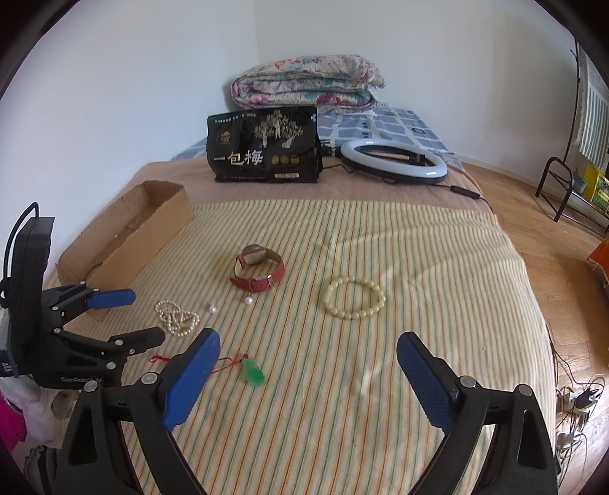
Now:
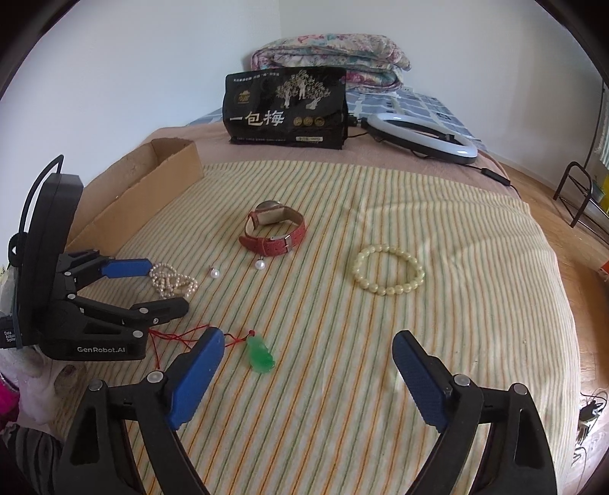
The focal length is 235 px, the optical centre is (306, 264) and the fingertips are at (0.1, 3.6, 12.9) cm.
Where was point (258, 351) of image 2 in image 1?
[252, 369]
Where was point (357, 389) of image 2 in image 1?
[330, 395]
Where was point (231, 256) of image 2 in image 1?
[225, 294]
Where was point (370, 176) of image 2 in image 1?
[341, 210]
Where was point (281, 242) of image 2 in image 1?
[265, 281]
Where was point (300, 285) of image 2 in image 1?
[282, 315]
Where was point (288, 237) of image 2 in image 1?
[269, 277]
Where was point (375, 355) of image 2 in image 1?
[344, 367]
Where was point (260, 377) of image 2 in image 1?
[254, 389]
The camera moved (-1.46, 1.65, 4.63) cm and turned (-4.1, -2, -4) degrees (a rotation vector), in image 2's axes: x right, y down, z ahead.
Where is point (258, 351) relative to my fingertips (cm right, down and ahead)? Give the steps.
Same point in image 1: (252, 369)
Lens distortion: small
Corrected for the turn = (252, 369) rotated by (4.1, 2, 4) degrees = (256, 345)
Shift in y = 345 - 351 = -6 px, too small to triangulate
Estimated depth ≈ 15.7 cm
Right of the camera ≈ -3.4 cm
Down from the camera ≈ 6.2 cm
From the fingertips = (right, down, depth) - fingertips = (-3.4, 6.2, 15.7) - (0.1, 3.6, 12.9) = (-3.5, 2.6, 2.8) cm
If I closed now, would that point be between the fingertips? no
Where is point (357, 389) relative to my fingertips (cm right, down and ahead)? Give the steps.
Same point in image 1: (330, 395)
Lens distortion: too large to triangulate
Estimated depth ≈ 13.9 cm
Right of the camera ≈ 3.4 cm
Down from the camera ≈ 8.4 cm
From the fingertips = (right, down, depth) - fingertips = (3.4, 8.4, 13.9) - (0.1, 3.6, 12.9) = (3.3, 4.8, 1.0) cm
If I closed now, would that point be between the fingertips? no
